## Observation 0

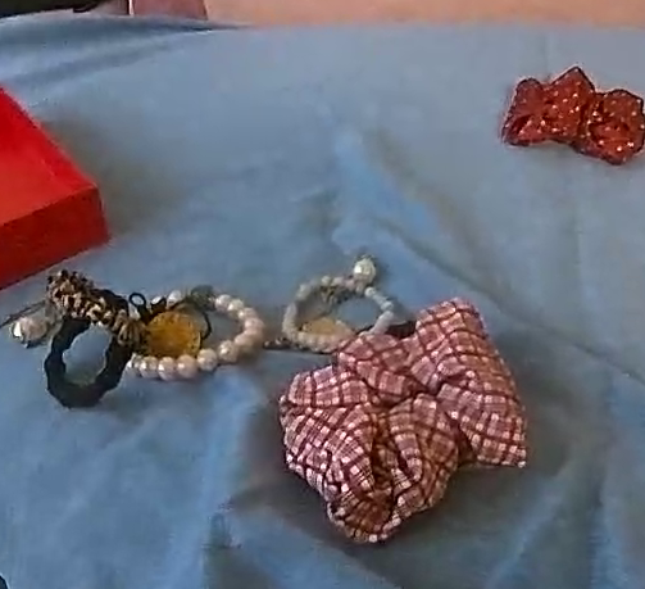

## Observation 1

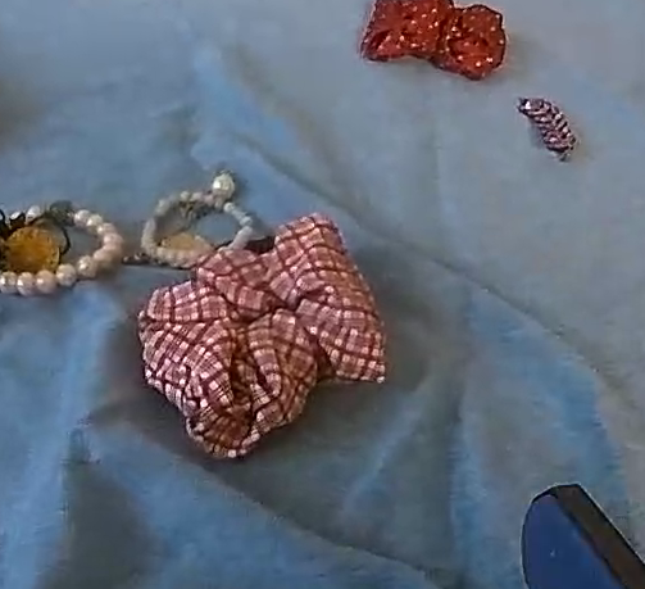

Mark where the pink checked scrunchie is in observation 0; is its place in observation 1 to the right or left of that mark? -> left
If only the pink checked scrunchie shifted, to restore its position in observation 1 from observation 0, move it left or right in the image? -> left
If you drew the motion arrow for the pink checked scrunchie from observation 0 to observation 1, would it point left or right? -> left
